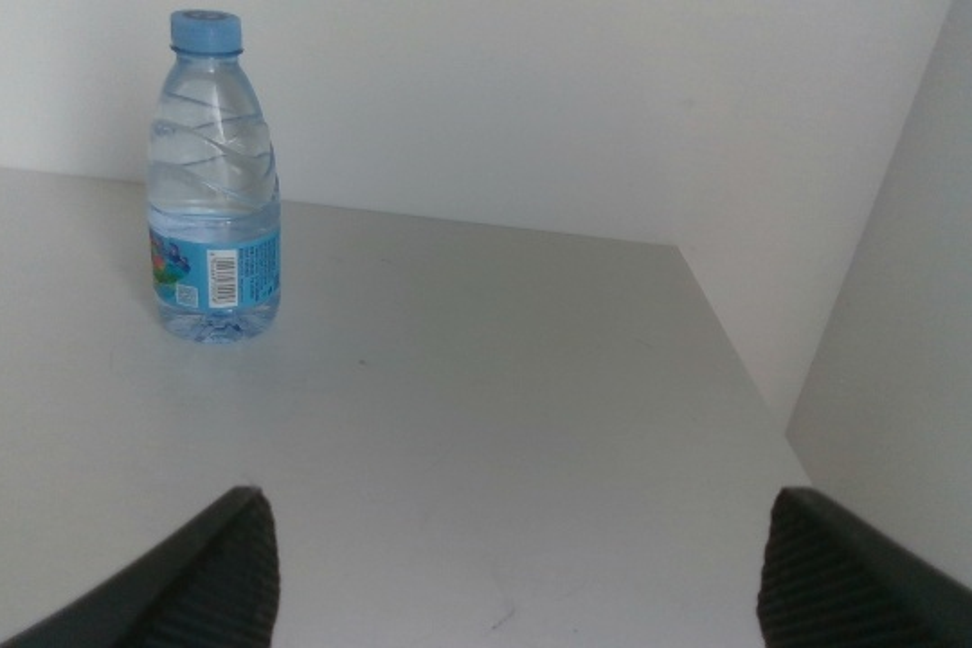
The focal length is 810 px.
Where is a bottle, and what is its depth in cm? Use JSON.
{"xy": [213, 179], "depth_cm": 40.5}
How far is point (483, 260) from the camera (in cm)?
60.1
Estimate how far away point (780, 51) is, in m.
0.598
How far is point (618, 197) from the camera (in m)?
0.653
